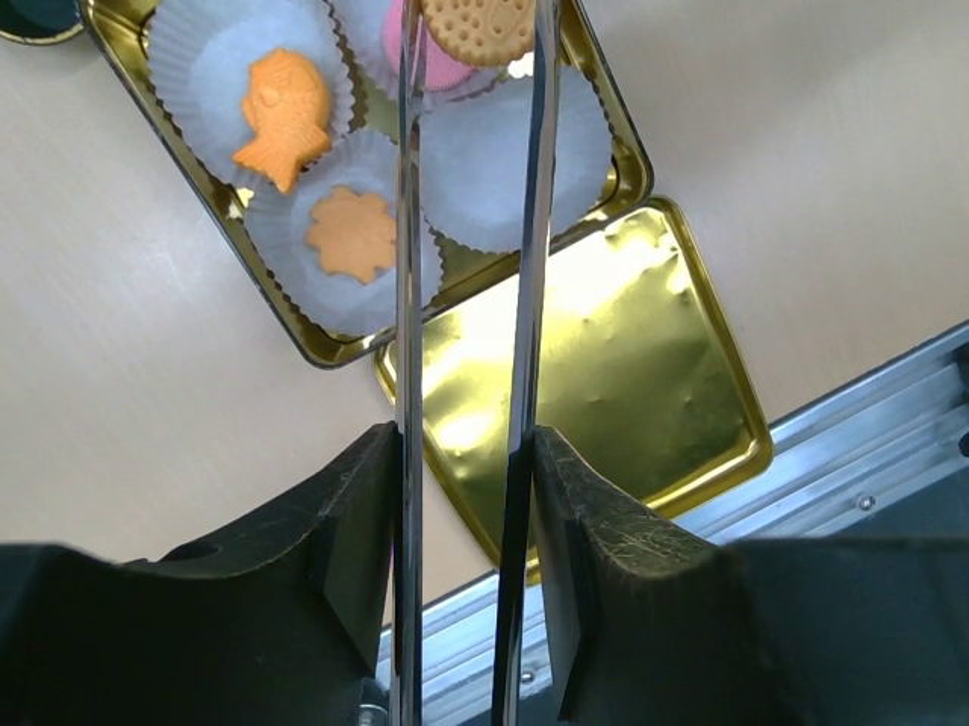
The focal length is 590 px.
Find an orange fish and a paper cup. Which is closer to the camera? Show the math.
Orange fish: pixel (288, 102), depth ≈ 24.8 cm
Paper cup: pixel (344, 306), depth ≈ 28.7 cm
Compare the depths: 24.8 < 28.7
Closer to the camera: orange fish
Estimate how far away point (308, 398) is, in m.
0.318
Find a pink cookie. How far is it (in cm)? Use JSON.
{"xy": [442, 71], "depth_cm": 26.1}
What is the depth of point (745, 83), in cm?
29.1
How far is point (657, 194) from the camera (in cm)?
30.1
